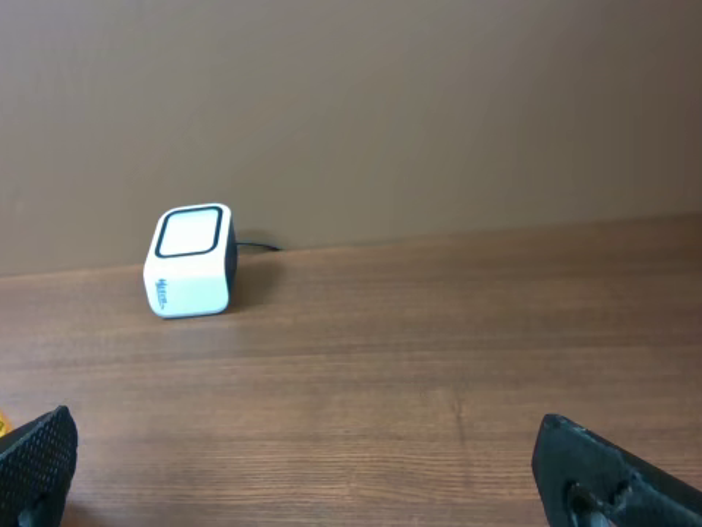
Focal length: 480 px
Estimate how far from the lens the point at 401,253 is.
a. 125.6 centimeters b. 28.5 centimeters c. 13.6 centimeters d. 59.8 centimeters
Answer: d
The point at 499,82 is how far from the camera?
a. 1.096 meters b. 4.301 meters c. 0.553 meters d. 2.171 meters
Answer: c
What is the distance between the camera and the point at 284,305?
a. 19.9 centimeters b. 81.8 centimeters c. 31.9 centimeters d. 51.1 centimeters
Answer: d
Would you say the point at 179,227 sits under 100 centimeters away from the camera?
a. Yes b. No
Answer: a
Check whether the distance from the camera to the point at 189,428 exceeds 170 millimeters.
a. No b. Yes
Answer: b
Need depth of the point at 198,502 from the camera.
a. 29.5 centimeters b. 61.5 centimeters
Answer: a
